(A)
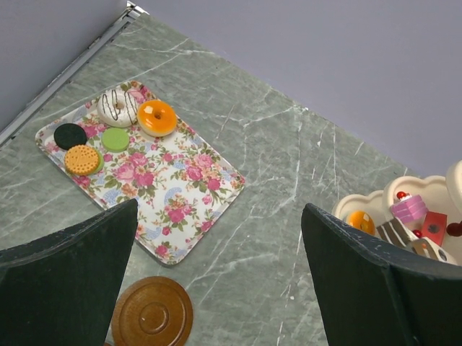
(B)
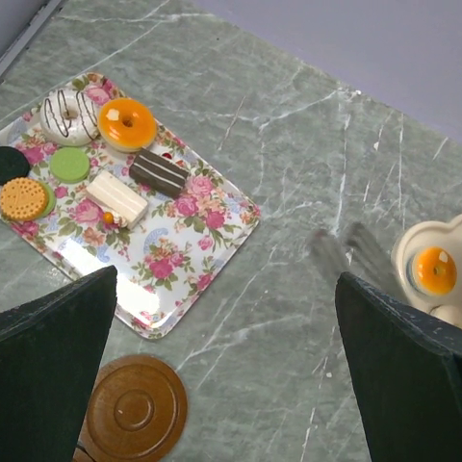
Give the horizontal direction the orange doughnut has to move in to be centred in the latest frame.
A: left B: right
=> B
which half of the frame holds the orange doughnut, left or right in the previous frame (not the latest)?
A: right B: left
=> B
